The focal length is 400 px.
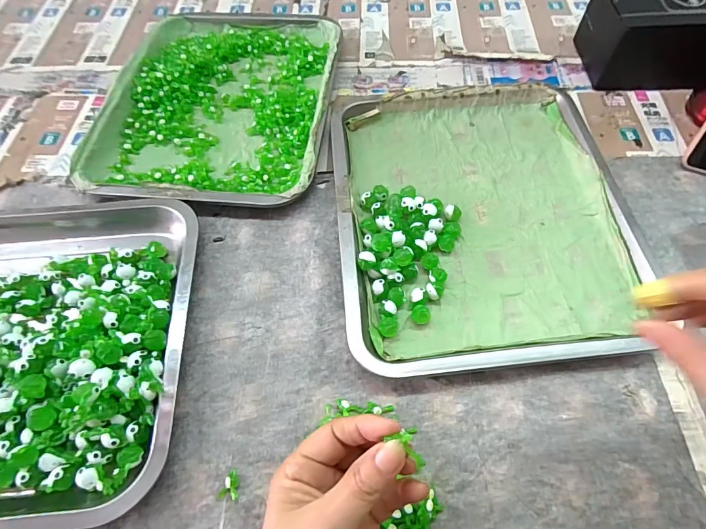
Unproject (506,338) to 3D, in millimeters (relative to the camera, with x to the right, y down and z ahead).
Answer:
(125, 60, 315)

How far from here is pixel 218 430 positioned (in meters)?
0.296

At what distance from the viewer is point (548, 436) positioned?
276 mm

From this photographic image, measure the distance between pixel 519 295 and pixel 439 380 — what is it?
10.4cm

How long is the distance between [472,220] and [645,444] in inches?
8.77

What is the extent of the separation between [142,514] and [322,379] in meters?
0.147

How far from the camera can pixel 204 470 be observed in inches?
11.12

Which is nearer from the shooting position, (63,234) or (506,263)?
(506,263)

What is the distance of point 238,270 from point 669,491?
1.202 ft

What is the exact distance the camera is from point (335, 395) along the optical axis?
30.4cm

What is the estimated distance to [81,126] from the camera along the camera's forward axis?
0.473 meters

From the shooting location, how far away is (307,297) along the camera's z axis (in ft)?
1.128

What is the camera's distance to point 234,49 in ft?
1.679

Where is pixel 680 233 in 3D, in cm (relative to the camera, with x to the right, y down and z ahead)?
(30.4, -2.8, 35.5)

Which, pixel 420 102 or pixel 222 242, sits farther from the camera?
pixel 420 102

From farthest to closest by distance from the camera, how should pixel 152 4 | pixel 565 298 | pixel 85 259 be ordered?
pixel 152 4 → pixel 85 259 → pixel 565 298

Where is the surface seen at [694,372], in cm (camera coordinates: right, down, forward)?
(15.4, 4.9, 17.0)

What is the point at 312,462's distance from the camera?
0.692 ft

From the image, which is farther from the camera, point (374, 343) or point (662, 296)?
point (374, 343)

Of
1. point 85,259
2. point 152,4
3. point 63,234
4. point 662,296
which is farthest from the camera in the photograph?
point 152,4

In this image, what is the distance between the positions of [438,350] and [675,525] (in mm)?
188

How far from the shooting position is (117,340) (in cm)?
30.0

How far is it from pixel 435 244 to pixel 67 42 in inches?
22.11
